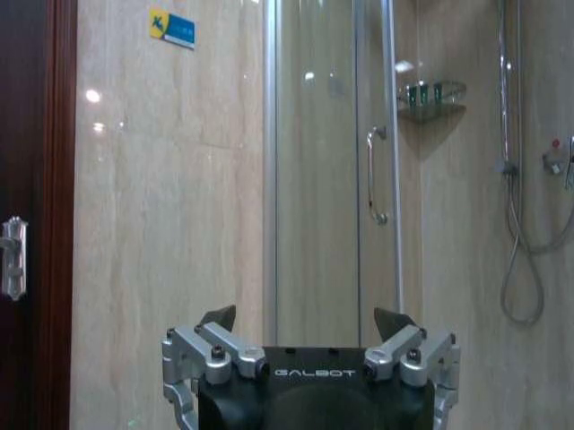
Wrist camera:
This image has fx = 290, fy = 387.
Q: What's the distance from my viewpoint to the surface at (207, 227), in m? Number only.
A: 0.810
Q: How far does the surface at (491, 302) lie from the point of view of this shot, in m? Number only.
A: 1.117
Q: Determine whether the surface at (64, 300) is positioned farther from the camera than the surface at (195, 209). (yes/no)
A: No.
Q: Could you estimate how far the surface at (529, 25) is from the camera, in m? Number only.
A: 1.070
